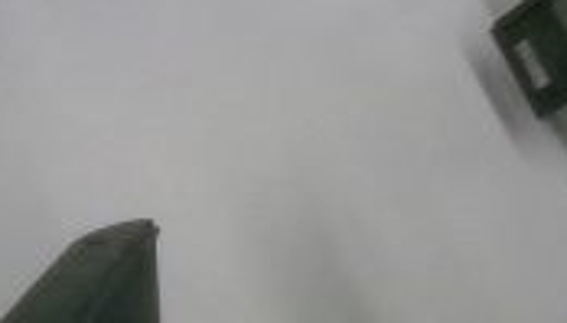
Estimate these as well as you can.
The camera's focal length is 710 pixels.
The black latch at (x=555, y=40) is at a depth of 16.6 cm.
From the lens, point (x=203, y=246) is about 16.8 cm away.
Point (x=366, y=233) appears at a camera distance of 17.0 cm.
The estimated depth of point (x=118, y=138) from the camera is 17.7 cm.
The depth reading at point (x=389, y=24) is 18.8 cm.
